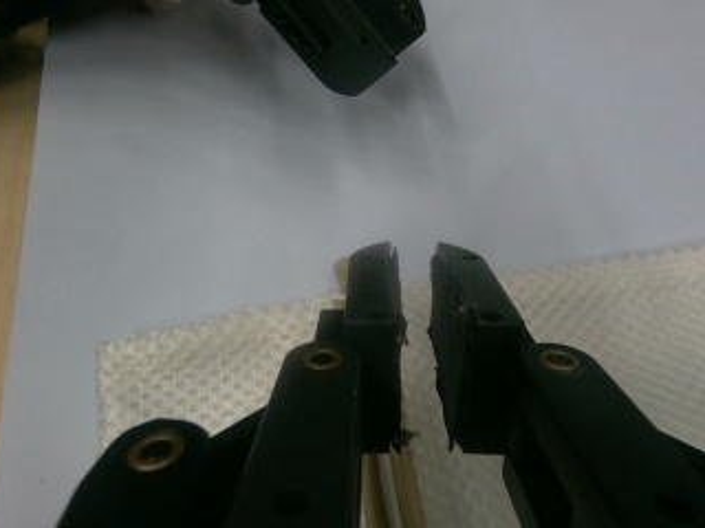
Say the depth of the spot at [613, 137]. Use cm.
19.0
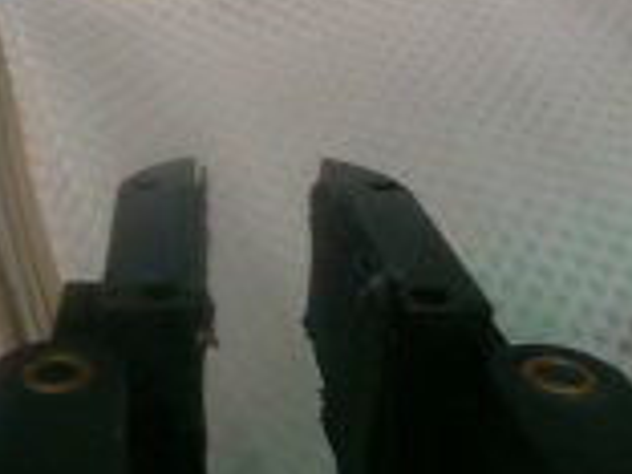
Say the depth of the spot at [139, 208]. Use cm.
8.9
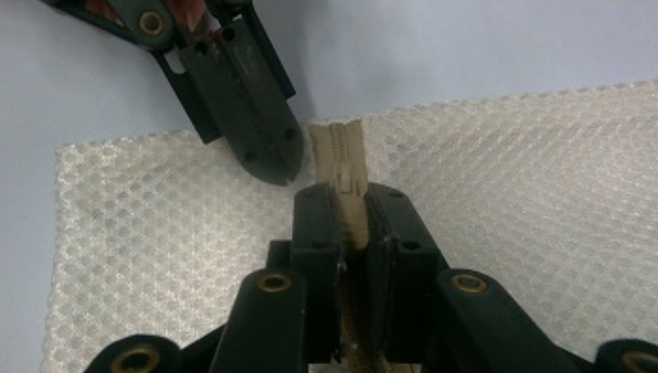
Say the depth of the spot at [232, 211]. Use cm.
11.5
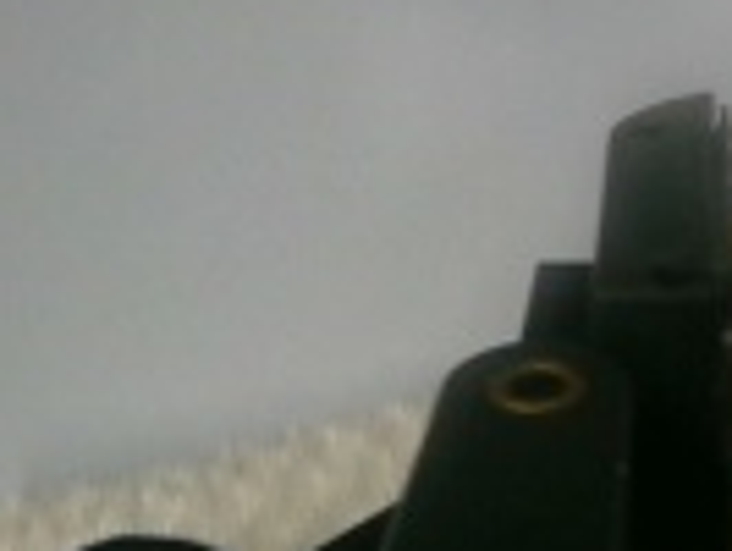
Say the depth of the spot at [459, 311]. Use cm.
13.1
